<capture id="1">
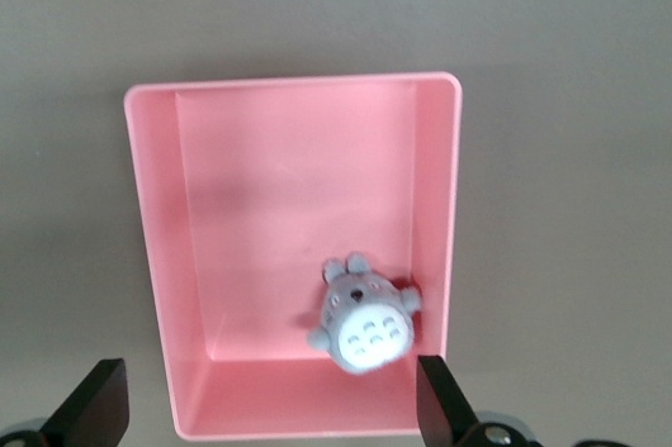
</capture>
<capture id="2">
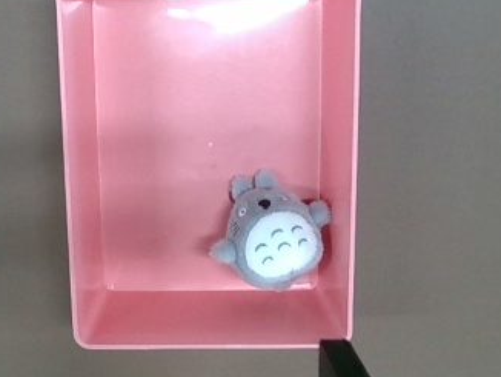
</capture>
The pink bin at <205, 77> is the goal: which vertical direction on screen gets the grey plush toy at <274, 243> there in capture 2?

up

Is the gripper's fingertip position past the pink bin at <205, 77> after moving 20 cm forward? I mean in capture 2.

no

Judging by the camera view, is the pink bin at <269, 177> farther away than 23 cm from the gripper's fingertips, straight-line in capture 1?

yes

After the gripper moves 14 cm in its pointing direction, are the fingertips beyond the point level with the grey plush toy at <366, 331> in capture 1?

no

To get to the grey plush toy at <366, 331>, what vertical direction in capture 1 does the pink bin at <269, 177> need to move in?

down

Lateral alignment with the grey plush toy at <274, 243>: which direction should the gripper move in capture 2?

right

